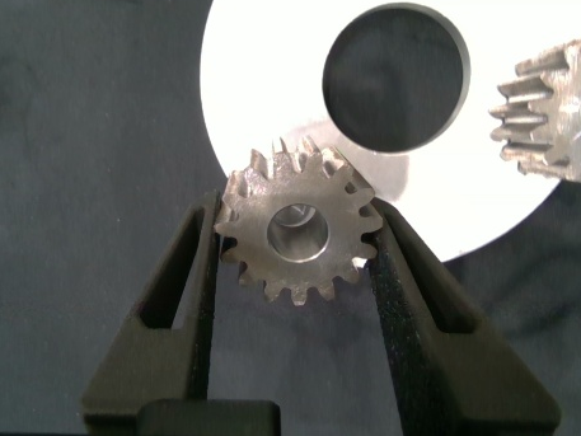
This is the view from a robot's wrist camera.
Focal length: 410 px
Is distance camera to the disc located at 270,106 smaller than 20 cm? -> Yes.
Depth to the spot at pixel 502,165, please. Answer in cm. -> Approximately 15.5 cm.
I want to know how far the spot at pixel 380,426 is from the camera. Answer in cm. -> Approximately 18.9 cm.
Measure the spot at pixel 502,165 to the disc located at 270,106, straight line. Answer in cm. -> Approximately 8.7 cm.
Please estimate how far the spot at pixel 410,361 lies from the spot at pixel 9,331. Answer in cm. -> Approximately 17.9 cm.
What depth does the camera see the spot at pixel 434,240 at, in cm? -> Approximately 16.3 cm.
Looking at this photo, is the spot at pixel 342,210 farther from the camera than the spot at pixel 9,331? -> No.
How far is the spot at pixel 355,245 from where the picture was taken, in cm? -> Approximately 10.5 cm.
